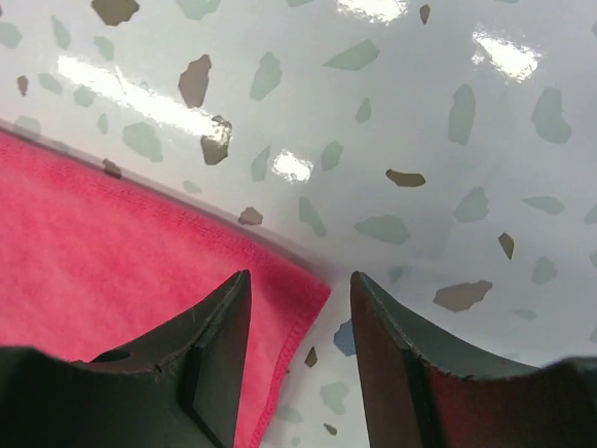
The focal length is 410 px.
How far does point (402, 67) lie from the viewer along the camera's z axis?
13.5 cm

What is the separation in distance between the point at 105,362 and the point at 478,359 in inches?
2.62

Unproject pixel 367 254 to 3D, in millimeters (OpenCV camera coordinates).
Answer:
(28, 12, 165)

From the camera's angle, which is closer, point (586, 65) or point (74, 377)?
point (74, 377)

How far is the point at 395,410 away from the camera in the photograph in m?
0.079

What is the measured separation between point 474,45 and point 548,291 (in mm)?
94

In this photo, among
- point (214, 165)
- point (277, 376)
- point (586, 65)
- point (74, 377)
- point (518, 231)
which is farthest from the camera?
point (277, 376)

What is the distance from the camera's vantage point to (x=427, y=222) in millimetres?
153

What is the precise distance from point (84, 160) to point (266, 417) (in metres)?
0.154

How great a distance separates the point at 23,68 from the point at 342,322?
0.176 metres

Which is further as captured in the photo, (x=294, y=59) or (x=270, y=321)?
(x=270, y=321)

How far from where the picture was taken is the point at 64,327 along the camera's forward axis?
22.2 cm

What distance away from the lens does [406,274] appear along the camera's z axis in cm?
16.4

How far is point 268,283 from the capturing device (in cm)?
17.6

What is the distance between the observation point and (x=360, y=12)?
0.132 m

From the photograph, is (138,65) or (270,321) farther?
(270,321)

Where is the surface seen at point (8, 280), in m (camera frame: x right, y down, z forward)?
(-0.160, 0.031, 0.221)

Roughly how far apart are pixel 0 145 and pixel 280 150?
0.134 m

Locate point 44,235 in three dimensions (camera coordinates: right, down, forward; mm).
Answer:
(-128, 6, 204)

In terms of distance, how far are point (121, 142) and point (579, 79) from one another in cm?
17.0

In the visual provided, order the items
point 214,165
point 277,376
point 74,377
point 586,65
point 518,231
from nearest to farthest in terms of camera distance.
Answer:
1. point 74,377
2. point 586,65
3. point 518,231
4. point 214,165
5. point 277,376

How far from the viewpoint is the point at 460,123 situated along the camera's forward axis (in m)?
0.137

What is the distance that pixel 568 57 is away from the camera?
0.400 ft
